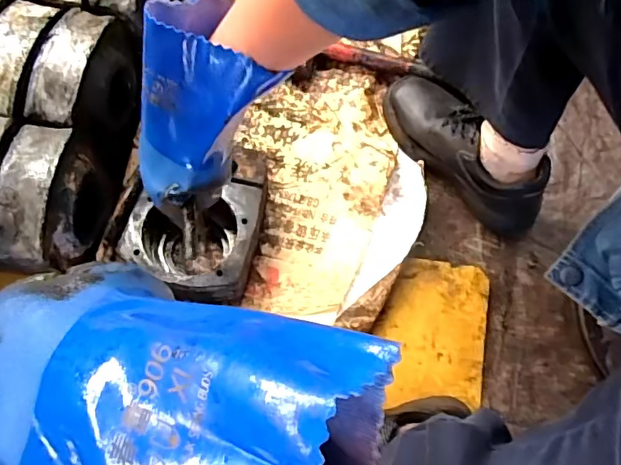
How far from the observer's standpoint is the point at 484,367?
2.251 feet

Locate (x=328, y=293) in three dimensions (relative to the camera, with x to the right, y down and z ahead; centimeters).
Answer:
(2.2, 7.9, 66.3)

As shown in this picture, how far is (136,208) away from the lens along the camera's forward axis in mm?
625

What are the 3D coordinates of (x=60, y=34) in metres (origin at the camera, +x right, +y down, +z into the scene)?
(-0.292, -0.232, 0.575)

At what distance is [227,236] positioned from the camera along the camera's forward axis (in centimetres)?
68.7

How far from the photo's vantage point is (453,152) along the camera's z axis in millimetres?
701

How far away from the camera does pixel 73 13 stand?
60.1cm

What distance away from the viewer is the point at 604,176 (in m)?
0.774

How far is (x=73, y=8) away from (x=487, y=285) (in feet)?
2.078

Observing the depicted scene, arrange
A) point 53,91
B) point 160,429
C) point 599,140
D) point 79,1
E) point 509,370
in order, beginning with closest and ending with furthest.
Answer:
1. point 160,429
2. point 53,91
3. point 79,1
4. point 509,370
5. point 599,140

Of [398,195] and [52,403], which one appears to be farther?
[398,195]

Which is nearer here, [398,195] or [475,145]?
[475,145]

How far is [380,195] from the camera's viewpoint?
2.349 feet

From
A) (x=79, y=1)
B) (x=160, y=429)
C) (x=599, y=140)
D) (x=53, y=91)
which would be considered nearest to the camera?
(x=160, y=429)

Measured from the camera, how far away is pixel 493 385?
685 millimetres

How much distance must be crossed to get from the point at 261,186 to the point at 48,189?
0.822 ft

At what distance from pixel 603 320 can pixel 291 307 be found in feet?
1.155

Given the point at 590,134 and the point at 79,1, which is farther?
the point at 590,134

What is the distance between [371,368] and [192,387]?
0.177 ft

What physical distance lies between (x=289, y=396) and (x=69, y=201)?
487 millimetres

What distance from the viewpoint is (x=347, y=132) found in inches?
29.29

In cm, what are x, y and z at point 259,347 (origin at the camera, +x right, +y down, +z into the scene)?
(-1.6, 3.6, 15.8)

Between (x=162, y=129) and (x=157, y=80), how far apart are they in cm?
4.2
